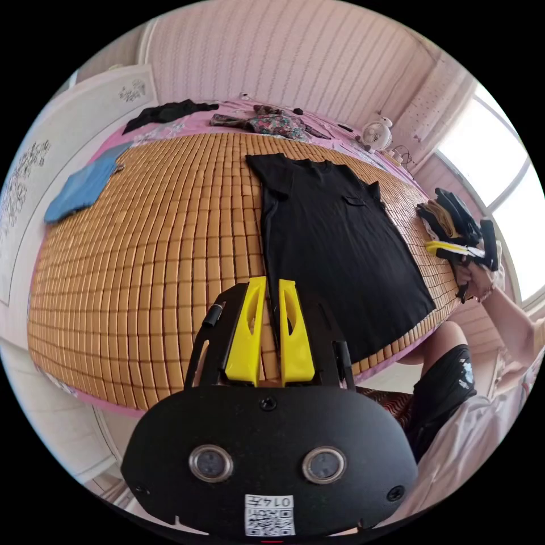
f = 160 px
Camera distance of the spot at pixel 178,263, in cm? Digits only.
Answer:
24.9
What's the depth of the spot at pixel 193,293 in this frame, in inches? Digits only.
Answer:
9.3
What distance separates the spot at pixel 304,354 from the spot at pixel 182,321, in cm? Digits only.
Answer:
21.9
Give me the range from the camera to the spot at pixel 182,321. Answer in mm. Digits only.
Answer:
216
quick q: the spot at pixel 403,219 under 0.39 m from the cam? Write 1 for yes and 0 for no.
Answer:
0
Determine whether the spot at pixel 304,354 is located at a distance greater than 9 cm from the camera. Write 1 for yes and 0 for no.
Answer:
0
